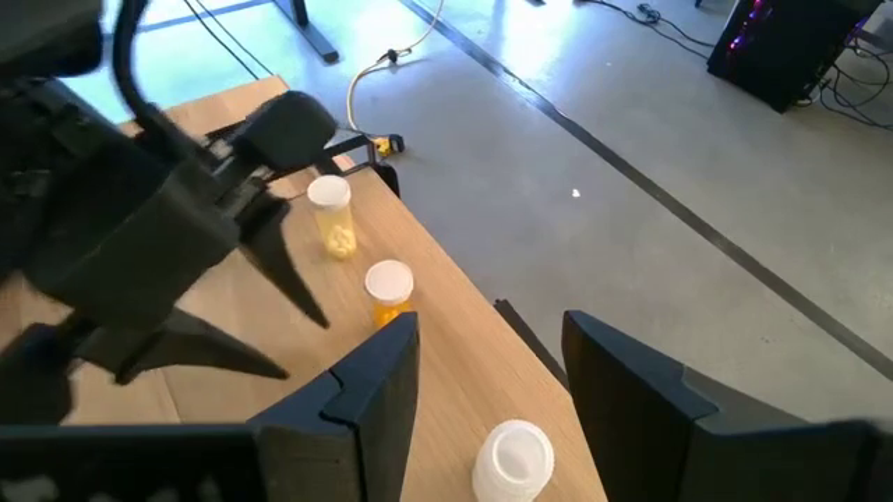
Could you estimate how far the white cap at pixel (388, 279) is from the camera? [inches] 9.9in
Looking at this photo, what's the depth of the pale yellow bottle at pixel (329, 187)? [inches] 11.5in
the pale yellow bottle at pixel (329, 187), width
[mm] 23mm
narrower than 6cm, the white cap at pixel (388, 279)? Yes
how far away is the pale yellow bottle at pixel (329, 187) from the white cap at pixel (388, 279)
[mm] 82mm
